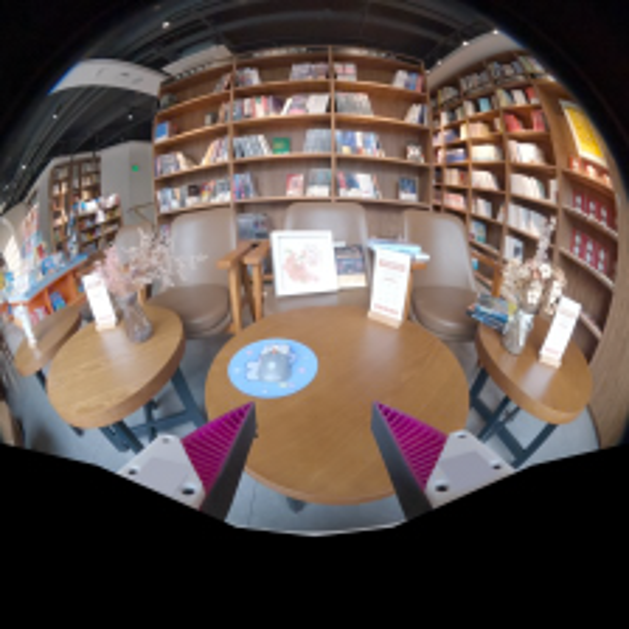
[INFO] further back: the point at (335, 268) or the point at (346, 397): the point at (335, 268)
[INFO] measured depth of the point at (226, 287): 122.9 centimeters
[INFO] the point at (425, 313) camera distance: 97.0 centimeters
[INFO] the point at (276, 453) z distance from camera: 35.3 centimeters
[INFO] 3D distance between the point at (226, 287) and the point at (425, 313): 97.8 centimeters
[INFO] camera-to-point at (124, 358) distance: 52.7 centimeters
[INFO] distance from camera to the point at (436, 178): 339.3 centimeters
